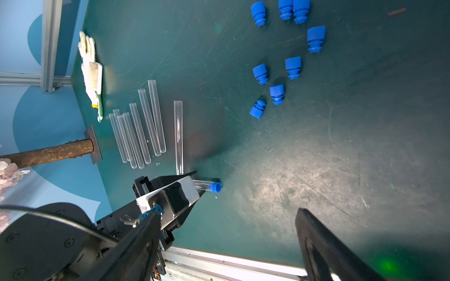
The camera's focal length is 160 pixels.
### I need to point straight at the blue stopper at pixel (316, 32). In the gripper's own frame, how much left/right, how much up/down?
right 8.7cm / up 9.9cm

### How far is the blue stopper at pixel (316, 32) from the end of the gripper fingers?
17.4cm

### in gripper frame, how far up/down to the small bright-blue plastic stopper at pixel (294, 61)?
up 7.4cm

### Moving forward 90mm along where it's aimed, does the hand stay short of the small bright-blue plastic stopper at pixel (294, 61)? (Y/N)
Y

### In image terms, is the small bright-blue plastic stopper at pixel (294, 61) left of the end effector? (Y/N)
N

